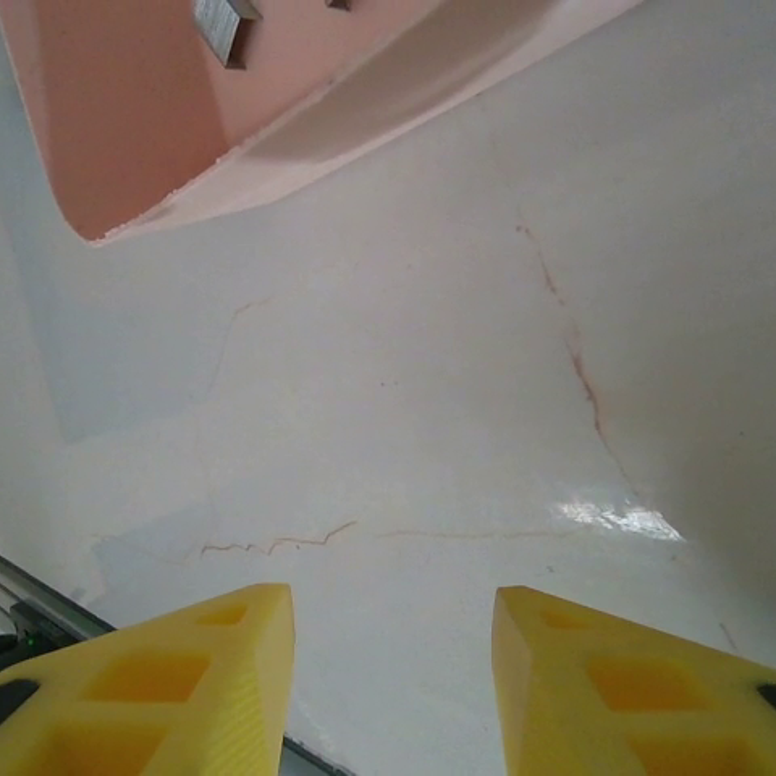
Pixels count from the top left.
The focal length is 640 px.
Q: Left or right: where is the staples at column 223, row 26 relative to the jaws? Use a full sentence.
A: To reach the staples at column 223, row 26, the hand has to go left.
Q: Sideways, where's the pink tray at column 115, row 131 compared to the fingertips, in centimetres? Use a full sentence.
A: The left/right gap between the gripper fingers and the pink tray at column 115, row 131 measures 6.2 cm left.
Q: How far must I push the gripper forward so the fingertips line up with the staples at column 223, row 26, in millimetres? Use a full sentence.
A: Along the gripper's pointing direction, the staples at column 223, row 26 lies ahead of the fingertips by 92 mm.
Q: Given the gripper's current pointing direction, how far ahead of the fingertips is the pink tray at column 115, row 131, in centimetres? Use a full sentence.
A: To be level with the pink tray at column 115, row 131, the gripper must still advance 8.2 cm.
